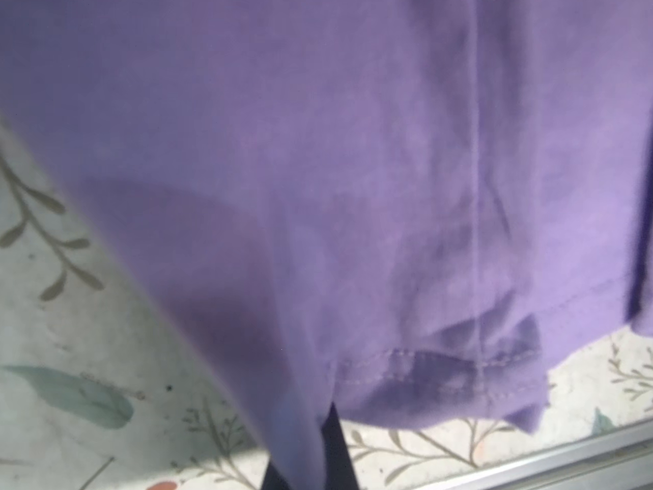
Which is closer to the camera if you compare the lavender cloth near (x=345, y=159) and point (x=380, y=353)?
The lavender cloth near (x=345, y=159).
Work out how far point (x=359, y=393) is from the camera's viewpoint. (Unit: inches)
Around 3.8 inches.
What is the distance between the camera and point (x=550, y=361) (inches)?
Around 4.2 inches.
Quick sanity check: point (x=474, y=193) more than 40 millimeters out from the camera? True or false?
True.
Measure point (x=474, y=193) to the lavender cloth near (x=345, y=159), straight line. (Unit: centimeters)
Around 3.0 centimeters.
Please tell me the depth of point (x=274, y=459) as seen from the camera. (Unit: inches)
Around 2.9 inches.
